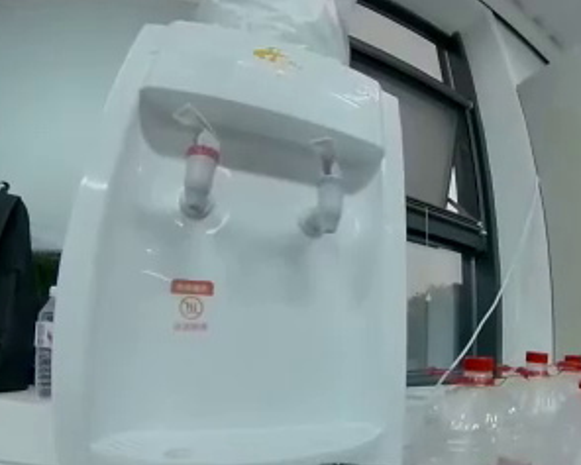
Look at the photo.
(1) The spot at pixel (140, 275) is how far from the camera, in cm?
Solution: In camera coordinates, the spot at pixel (140, 275) has a depth of 23.5 cm.
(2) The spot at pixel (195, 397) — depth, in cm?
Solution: Relative to the camera, the spot at pixel (195, 397) sits at a depth of 21.3 cm.
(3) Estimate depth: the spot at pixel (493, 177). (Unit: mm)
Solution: From where the picture was taken, the spot at pixel (493, 177) is about 1297 mm away.
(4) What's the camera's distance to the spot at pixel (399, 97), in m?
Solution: From the viewpoint of this photo, the spot at pixel (399, 97) is 1.442 m away.
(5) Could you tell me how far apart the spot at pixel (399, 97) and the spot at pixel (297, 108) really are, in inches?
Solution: The 3D distance between the spot at pixel (399, 97) and the spot at pixel (297, 108) comes to 54.5 in.
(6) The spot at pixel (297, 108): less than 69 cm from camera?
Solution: Yes
